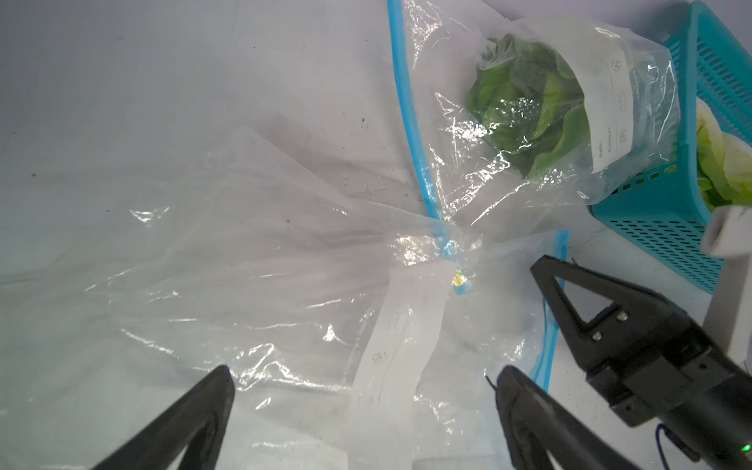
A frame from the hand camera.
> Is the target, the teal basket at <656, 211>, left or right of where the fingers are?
right
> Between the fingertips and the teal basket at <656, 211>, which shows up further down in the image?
the fingertips
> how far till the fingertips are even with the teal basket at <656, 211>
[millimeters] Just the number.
185
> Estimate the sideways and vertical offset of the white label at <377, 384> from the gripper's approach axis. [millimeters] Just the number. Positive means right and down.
(6, 114)
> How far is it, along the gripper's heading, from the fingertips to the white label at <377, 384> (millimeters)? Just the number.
77
